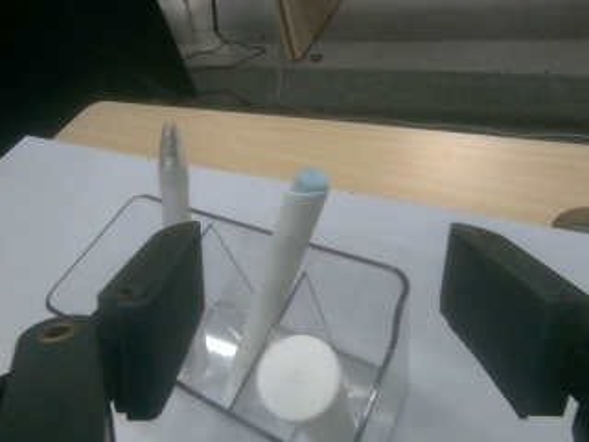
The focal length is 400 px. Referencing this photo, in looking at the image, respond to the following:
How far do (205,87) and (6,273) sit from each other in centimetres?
158.1

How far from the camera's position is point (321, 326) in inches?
7.65

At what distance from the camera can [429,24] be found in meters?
1.679

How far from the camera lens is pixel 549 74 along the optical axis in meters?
1.337

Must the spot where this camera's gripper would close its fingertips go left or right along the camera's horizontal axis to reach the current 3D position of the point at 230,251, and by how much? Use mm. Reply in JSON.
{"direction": "left", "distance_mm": 35}

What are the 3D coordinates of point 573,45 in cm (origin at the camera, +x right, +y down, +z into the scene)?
(97.0, -61.3, 140.2)

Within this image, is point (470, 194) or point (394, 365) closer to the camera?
point (394, 365)

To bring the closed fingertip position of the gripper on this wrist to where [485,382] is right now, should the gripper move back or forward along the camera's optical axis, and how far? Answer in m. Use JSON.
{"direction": "forward", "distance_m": 0.085}

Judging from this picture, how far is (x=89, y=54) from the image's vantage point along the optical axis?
1.220m

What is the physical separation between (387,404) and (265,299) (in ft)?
0.198

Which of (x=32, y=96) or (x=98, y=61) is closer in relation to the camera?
(x=32, y=96)

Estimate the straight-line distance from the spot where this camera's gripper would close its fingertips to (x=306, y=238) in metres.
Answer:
0.020

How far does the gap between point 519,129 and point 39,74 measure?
4.628 feet

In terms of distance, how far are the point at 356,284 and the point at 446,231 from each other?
132mm

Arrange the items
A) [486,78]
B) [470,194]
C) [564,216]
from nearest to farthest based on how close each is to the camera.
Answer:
[564,216] < [470,194] < [486,78]

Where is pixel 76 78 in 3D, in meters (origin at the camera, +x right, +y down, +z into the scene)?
(-0.663, -0.434, 1.196)

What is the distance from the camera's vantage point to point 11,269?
320mm

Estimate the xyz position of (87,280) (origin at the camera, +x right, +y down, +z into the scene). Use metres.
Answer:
(-0.088, 0.025, 0.168)

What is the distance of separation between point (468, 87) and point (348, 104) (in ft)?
1.346

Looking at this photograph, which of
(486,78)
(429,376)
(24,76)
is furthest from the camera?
(486,78)

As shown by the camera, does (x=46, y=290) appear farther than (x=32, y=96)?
No

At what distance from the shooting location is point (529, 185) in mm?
290

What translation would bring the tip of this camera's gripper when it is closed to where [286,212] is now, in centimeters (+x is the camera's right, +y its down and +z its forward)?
(-0.9, -0.9, 1.5)

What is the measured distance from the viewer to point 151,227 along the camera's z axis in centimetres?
18.7

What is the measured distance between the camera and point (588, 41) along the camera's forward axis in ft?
4.591

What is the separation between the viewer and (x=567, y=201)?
274mm

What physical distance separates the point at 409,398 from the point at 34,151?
0.441 meters
